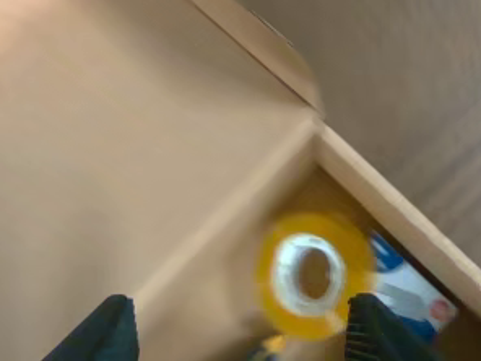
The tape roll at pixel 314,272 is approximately 5.3cm in width.
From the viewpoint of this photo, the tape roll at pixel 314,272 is 24.8cm away.
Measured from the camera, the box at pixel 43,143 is 20.8cm away.
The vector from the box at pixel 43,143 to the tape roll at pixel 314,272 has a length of 13.4cm.
